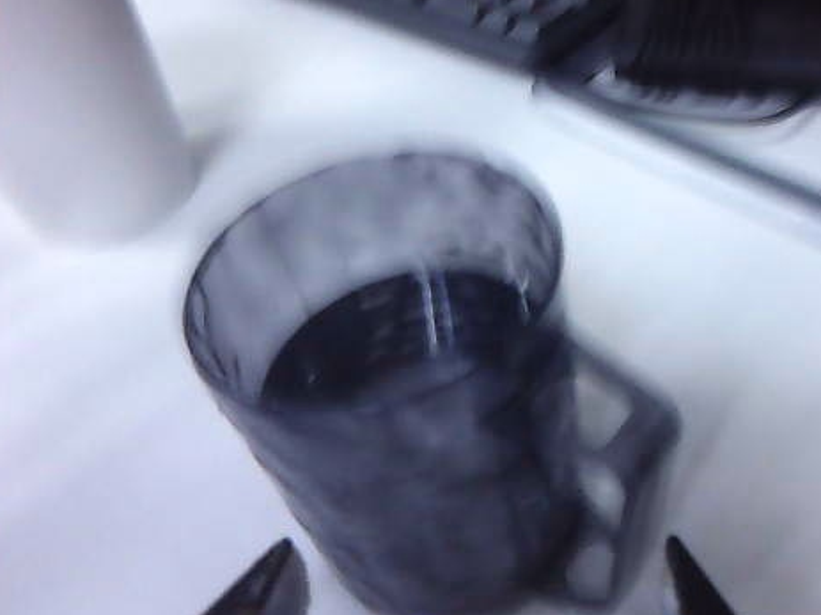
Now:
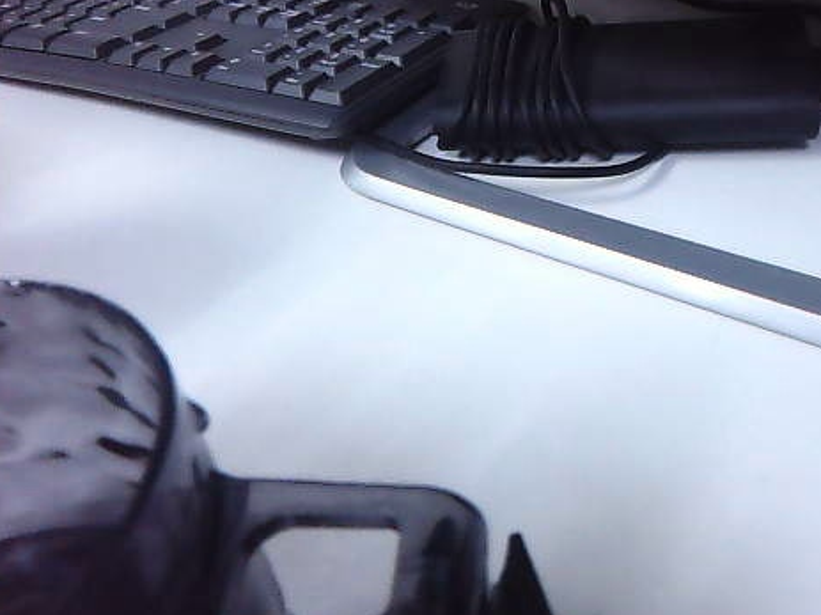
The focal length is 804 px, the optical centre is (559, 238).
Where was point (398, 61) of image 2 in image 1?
[585, 1]
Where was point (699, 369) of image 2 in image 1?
[818, 297]
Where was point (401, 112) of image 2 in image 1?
[584, 44]
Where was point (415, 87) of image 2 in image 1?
[598, 24]
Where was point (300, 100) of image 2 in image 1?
[503, 34]
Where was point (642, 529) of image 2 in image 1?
[760, 409]
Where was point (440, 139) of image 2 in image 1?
[616, 71]
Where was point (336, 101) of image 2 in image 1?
[533, 38]
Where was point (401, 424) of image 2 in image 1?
[582, 311]
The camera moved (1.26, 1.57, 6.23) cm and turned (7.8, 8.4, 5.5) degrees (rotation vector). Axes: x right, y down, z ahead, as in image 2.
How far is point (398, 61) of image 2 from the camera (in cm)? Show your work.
Same point in image 1: (585, 1)
Lens distortion: small
Without the rotation = (585, 1) rotated by (-7.8, -8.4, -5.5) degrees = (450, 119)
Parallax in y = 119 - 61 = 58 px
Pixels from centre = 119 - 238 = -119 px
Depth = (focal length × move down - pixels from centre × move ahead) / parallax = (804 × 1.57 - (-119) × 6.23) / 58 = (1262.28 - (-741.37)) / 58 = 2003.65 / 58 = 34.5 cm
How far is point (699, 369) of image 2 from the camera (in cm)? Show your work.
Same point in image 1: (818, 297)
Lens distortion: small
Without the rotation = (818, 297) rotated by (-7.8, -8.4, -5.5) degrees = (706, 385)
Parallax in y = 385 - 369 = 16 px
Pixels from centre = 385 - 238 = 147 px
Depth = (focal length × move down - pixels from centre × move ahead) / parallax = (804 × 1.57 - 147 × 6.23) / 16 = (1262.28 - 915.81) / 16 = 346.47 / 16 = 21.7 cm
